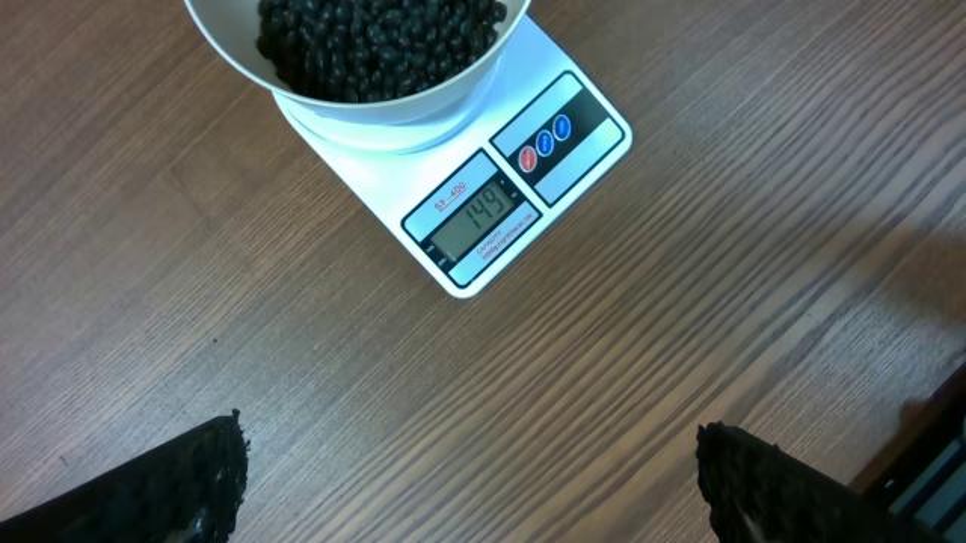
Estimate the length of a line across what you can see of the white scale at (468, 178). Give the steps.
Actual size ≈ 15.1 cm
Opposite edges: (365, 204), (547, 36)
Size in the image = √((547 − 365)² + (204 − 36)²) = 248 px
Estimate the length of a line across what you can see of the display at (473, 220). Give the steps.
Actual size ≈ 5.2 cm
Opposite edges: (441, 251), (503, 192)
Size in the image = √((503 − 441)² + (251 − 192)²) = 86 px
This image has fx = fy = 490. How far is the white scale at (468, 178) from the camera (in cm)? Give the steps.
Distance = focal length × actual size / size in the image = 490 × 15.1 / 248 = 29.8 cm
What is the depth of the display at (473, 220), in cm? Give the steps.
Distance = focal length × actual size / size in the image = 490 × 5.2 / 86 = 29.6 cm
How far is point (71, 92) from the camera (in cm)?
31.3
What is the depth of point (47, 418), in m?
0.30
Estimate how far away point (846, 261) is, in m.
0.32
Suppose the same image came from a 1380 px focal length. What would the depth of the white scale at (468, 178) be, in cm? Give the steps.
Distance = focal length × actual size / size in the image = 1380 × 15.1 / 248 = 84.0 cm
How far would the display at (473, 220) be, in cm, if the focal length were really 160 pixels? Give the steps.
Distance = focal length × actual size / size in the image = 160 × 5.2 / 86 = 9.7 cm
